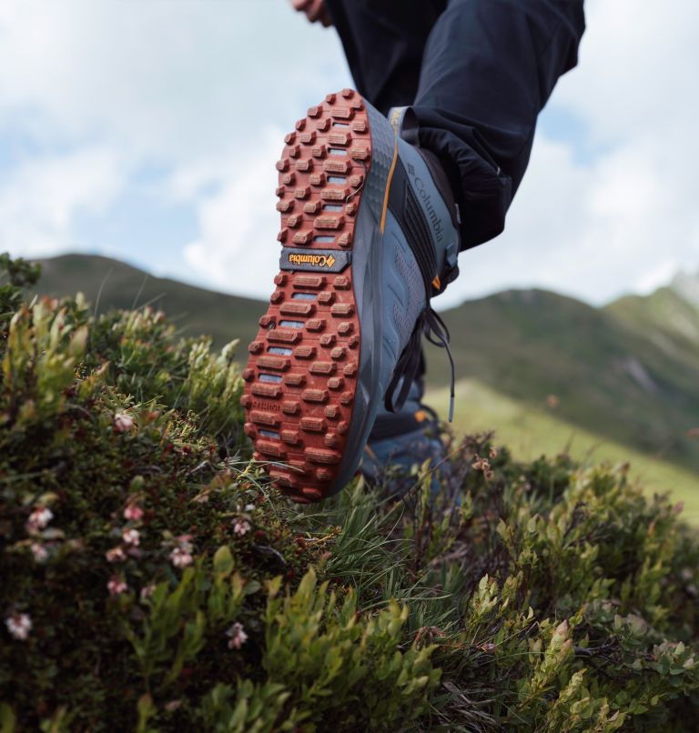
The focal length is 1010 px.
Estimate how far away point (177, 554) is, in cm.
54.1
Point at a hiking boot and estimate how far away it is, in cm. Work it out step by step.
Location: (347, 289)
Endpoints: (303, 500), (379, 115)
Span in the image = √((379 - 303)² + (500 - 115)²) = 392 px
True span ≈ 27.5 cm
Depth = focal length × true span / span in the image = 1010 × 27.5 / 392 = 70.9 cm
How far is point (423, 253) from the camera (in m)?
0.787
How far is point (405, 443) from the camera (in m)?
0.928
